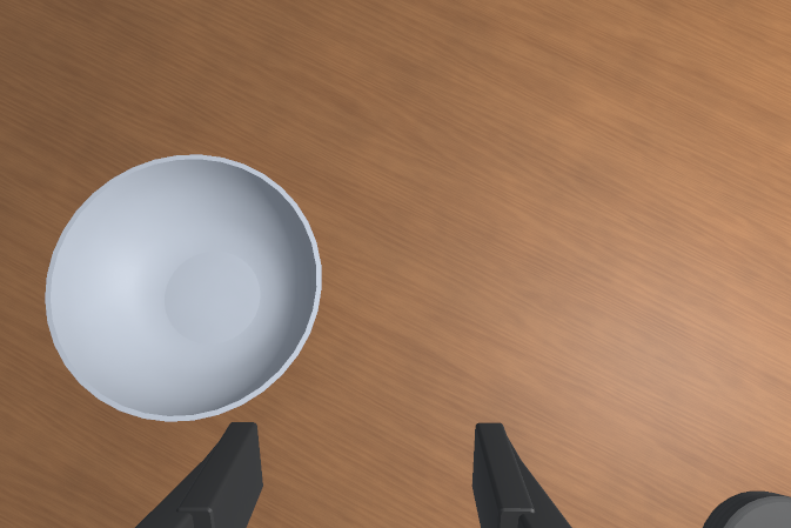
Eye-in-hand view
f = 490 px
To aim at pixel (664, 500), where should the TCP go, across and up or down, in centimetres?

right: 18.2 / down: 13.1

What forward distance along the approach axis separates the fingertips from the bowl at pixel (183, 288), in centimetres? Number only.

19.5

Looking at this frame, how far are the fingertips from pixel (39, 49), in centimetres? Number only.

41.3

